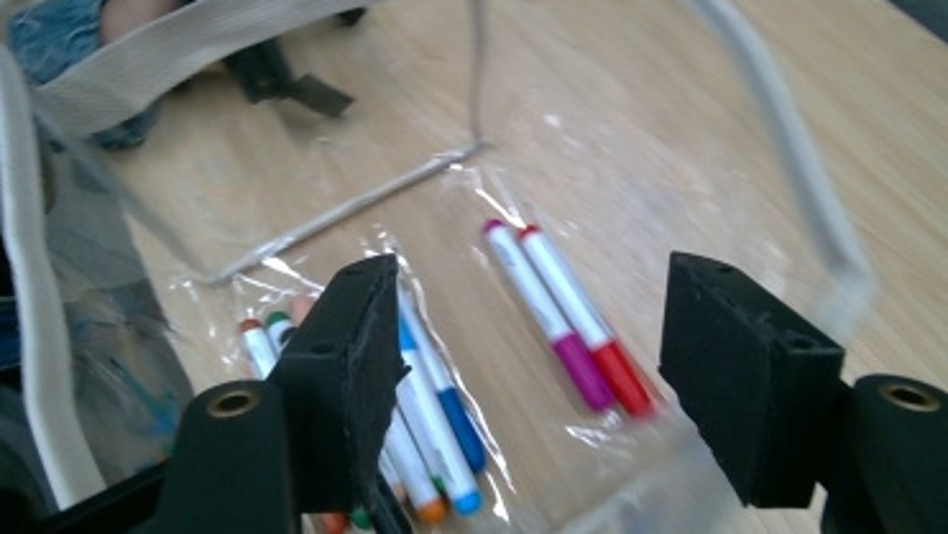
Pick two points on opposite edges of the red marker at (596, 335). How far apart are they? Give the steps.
Actual size ≈ 12.9 cm
Endpoints: (530, 229), (646, 415)
Apparent size = √((646 − 530)² + (415 − 229)²) = 219 px
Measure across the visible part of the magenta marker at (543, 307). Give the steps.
Actual size ≈ 13.3 cm
Endpoints: (490, 220), (605, 407)
Apparent size = √((605 − 490)² + (407 − 220)²) = 220 px
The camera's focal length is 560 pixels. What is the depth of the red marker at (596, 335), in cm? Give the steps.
Depth = focal length × actual size ÷ apparent size = 560 × 12.9 ÷ 219 = 33.0 cm
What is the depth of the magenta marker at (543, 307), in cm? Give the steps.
Depth = focal length × actual size ÷ apparent size = 560 × 13.3 ÷ 220 = 33.9 cm
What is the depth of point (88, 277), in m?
0.38
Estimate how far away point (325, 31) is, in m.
0.45
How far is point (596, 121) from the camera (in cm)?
40.7
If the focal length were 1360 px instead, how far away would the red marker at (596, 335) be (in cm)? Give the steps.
Depth = focal length × actual size ÷ apparent size = 1360 × 12.9 ÷ 219 = 80.1 cm
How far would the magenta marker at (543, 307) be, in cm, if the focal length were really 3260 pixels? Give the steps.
Depth = focal length × actual size ÷ apparent size = 3260 × 13.3 ÷ 220 = 197.1 cm
